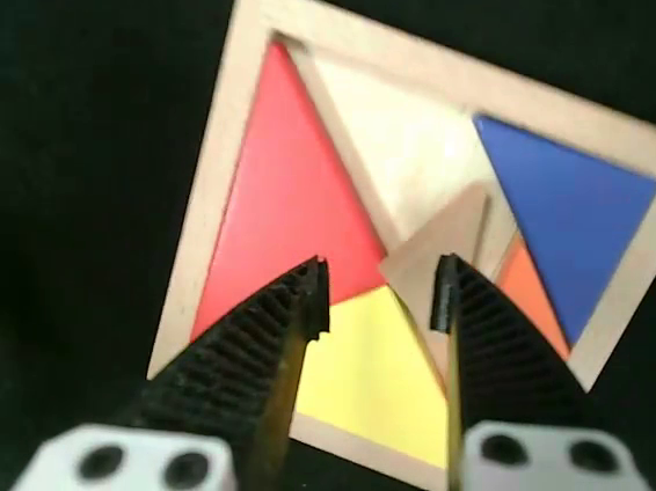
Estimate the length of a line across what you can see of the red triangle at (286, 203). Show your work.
Physical size ≈ 4.1 cm
Opposite edges: (229, 188), (374, 227)
Apparent size = √((374 - 229)² + (227 - 188)²) = 150 px
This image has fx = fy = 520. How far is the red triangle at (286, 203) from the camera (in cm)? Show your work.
Depth = focal length · physical size / apparent size = 520 · 4.1 / 150 = 14.2 cm
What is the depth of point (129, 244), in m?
0.16
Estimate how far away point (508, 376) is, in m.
0.09
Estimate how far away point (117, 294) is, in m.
0.16
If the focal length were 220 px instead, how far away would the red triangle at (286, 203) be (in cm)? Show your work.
Depth = focal length · physical size / apparent size = 220 · 4.1 / 150 = 6.0 cm
